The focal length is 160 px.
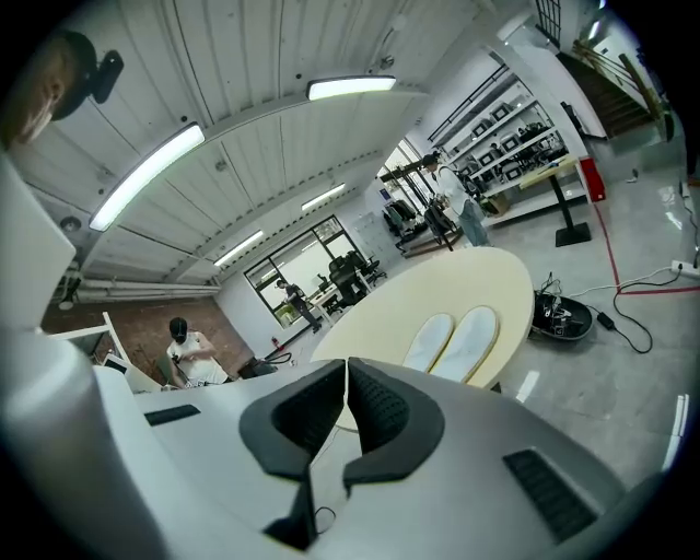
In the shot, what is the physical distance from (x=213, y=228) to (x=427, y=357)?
3580 millimetres

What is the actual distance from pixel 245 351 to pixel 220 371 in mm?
3396

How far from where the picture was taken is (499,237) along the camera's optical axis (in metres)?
2.096

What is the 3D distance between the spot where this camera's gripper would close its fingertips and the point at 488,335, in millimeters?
366

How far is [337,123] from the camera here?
2.106 meters

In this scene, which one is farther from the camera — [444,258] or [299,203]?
[299,203]

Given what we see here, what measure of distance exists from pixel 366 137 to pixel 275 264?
421.8 cm

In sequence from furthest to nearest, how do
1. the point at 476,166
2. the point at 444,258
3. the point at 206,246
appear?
the point at 206,246, the point at 476,166, the point at 444,258

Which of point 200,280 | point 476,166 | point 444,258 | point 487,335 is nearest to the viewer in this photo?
point 487,335

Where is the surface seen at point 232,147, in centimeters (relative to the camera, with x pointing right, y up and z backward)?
(-134.8, 154.5, -143.2)

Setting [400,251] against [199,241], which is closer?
[199,241]

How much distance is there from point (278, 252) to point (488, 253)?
206.11 inches

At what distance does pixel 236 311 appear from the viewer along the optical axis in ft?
14.754

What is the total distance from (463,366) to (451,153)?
3743 millimetres

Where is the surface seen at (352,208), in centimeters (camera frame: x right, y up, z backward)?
(22.3, 239.7, -551.1)

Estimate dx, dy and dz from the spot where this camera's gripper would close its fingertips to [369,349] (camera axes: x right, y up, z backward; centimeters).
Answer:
(9.1, -21.3, -47.5)

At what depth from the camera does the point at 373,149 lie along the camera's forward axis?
359.0 centimetres

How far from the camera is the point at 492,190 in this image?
200.8 centimetres

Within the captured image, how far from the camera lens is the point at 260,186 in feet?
8.213

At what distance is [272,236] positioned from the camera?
4.851 meters

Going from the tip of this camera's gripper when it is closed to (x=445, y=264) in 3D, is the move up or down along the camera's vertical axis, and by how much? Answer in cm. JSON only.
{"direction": "up", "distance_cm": 12.0}

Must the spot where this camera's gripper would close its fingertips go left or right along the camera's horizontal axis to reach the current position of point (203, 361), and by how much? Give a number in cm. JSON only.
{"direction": "left", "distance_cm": 145.0}

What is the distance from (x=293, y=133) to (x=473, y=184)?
2.565 metres

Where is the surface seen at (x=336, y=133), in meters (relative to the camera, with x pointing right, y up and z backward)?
(-0.172, 2.494, -2.357)

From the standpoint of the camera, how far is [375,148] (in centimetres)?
358.6

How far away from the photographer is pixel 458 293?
1.632 ft
